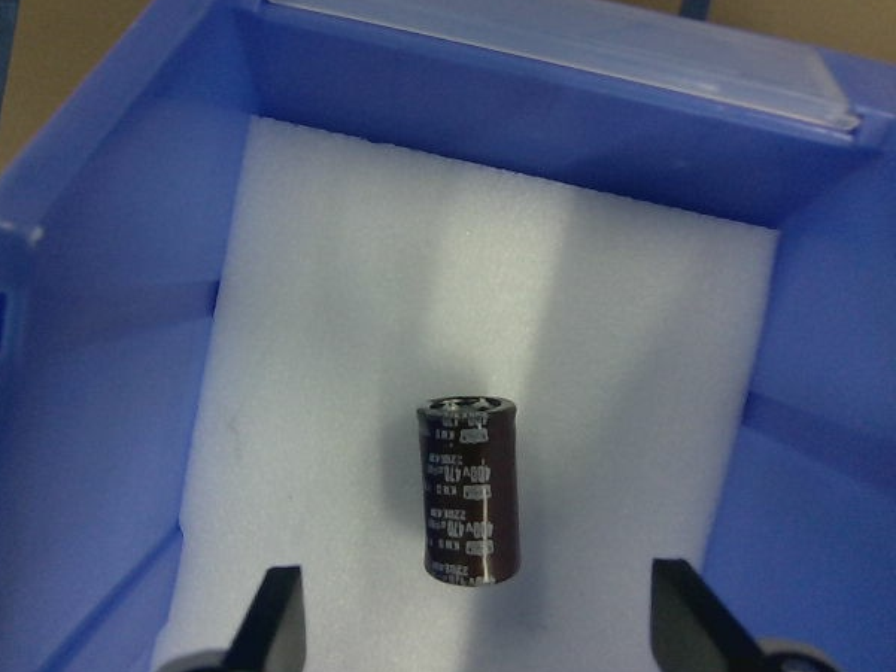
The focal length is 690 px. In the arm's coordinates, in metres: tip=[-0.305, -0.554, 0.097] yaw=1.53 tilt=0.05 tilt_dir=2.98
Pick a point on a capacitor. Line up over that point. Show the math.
Capacitor: pixel (467, 431)
Spot straight below the gripper: (462, 523)
Offset right in the image ≈ 0.002 m
Offset up in the image ≈ 0.028 m
Image right, in the arm's axes = (cos(yaw), sin(yaw)) = (cos(1.53), sin(1.53)) = (0.041, 0.999)
Image up, in the arm's axes = (-sin(yaw), cos(yaw)) = (-0.999, 0.041)
Move = offset right × image right + offset up × image up = 0.002 × (0.041, 0.999) + 0.028 × (-0.999, 0.041) = (-0.028, 0.003) m
Target = tip + move = (-0.305, -0.554) + (-0.028, 0.003) = (-0.333, -0.551) m
Distance to move = √((-0.028)² + 0.003²) = 0.028 m
Lined up before the move (within 0.02 m)? 0.028 ≥ 0.02, so no
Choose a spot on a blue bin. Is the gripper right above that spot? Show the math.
Blue bin: pixel (88, 260)
Spot straight below the gripper: (462, 523)
Offset right in the image ≈ -0.077 m
Offset up in the image ≈ 0.076 m
Image right, in the arm's axes = (cos(yaw), sin(yaw)) = (cos(1.53), sin(1.53)) = (0.041, 0.999)
Image up, in the arm's axes = (-sin(yaw), cos(yaw)) = (-0.999, 0.041)
Move = offset right × image right + offset up × image up = -0.077 × (0.041, 0.999) + 0.076 × (-0.999, 0.041) = (-0.079, -0.074) m
Target = tip + move = (-0.305, -0.554) + (-0.079, -0.074) = (-0.384, -0.628) m
Distance to move = √((-0.079)² + (-0.074)²) = 0.108 m
Lined up (within 0.02 m)? 0.108 ≥ 0.02, so no
